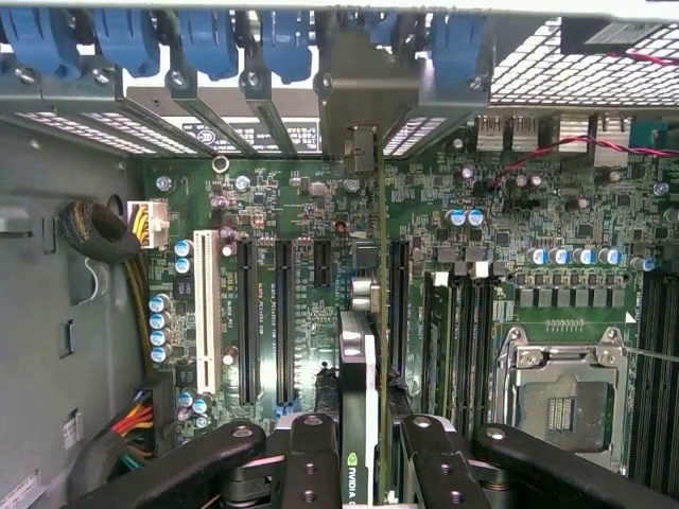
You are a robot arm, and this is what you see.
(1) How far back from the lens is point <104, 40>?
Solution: 9.9 centimetres
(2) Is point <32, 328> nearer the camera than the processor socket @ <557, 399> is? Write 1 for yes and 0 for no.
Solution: 1
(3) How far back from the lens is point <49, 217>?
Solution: 15.8 centimetres
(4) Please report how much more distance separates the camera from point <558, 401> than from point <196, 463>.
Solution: 15.3 centimetres
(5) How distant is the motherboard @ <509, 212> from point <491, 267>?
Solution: 3.6 centimetres
